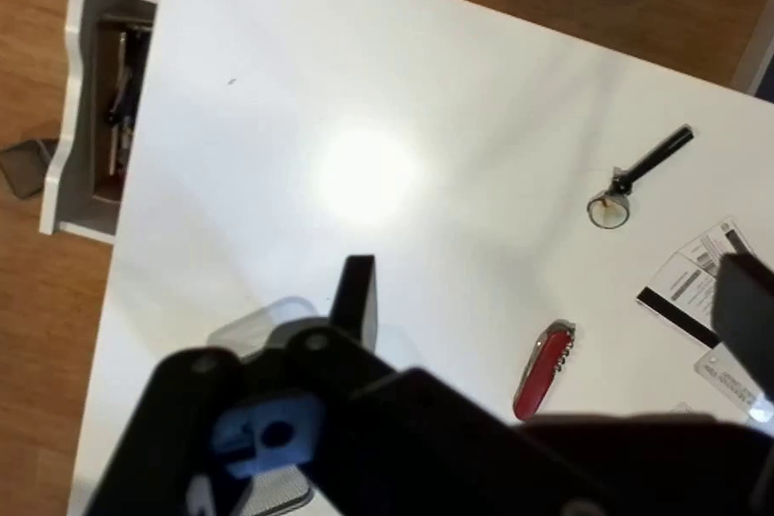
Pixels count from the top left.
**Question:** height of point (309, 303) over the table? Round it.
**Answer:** Approx. 0.00 metres

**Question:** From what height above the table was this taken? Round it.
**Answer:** Approx. 0.47 metres

